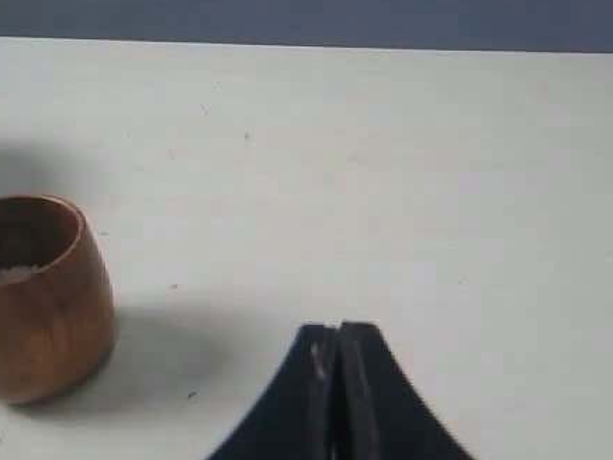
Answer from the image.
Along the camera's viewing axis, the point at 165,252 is 16.4 inches out.
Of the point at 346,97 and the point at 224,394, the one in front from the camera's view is the point at 224,394.
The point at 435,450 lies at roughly 3.1 inches from the camera.
